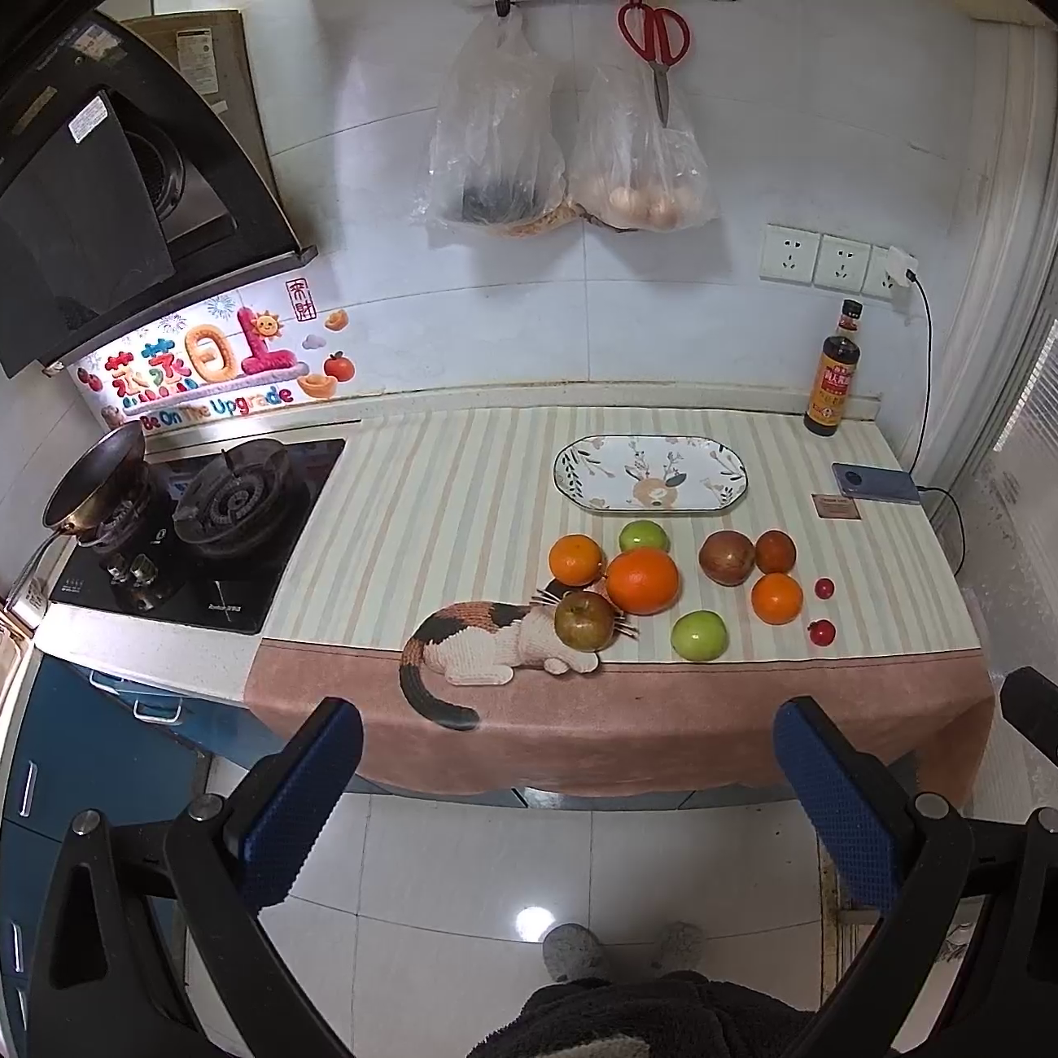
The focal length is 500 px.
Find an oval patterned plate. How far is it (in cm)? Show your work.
Pixel: (605, 472)
Opposite edges: (553, 473), (745, 473)
Size in the image = 745 - 553 = 192 px
Real size ~ 27.9 cm
Distance = focal length * real size / size in the image = 500 * 27.9 / 192 = 72.7 cm
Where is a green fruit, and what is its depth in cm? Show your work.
Pixel: (701, 637)
Opposite edges: (670, 640), (727, 633)
Size in the image = sqrt((727 - 670)**2 + (640 - 633)**2) = 57 px
Real size ~ 6.2 cm
Distance = focal length * real size / size in the image = 500 * 6.2 / 57 = 54.4 cm
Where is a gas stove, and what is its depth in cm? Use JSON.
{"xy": [198, 545], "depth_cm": 66.5}
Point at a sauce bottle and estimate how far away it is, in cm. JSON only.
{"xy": [841, 354], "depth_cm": 65.1}
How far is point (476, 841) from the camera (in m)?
1.07
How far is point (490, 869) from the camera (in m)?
1.03
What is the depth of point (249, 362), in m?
0.76
